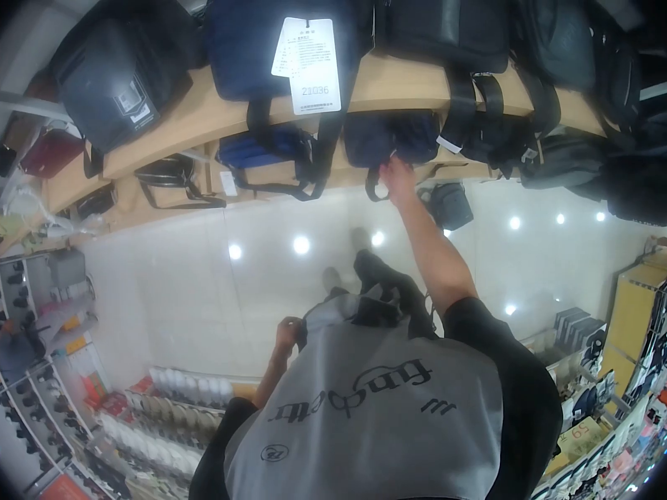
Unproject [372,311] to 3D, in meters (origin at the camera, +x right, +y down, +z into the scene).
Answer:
(0.068, 0.107, 0.436)

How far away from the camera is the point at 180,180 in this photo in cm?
69.4

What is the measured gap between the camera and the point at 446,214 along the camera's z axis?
1.326 m

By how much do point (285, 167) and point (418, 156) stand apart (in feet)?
1.521

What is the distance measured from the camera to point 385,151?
64.4 centimetres

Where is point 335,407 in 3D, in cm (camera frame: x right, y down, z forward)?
(0.3, 16.6, 23.5)

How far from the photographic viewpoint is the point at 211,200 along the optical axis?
0.919m

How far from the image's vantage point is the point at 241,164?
70.3cm

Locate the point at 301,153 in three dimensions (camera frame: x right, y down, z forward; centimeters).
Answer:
(-9.0, -27.4, 68.5)

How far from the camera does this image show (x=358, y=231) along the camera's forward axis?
1.481 meters

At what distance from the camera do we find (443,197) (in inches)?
51.77

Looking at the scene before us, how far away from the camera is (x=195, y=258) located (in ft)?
5.131

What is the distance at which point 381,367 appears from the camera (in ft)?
0.905
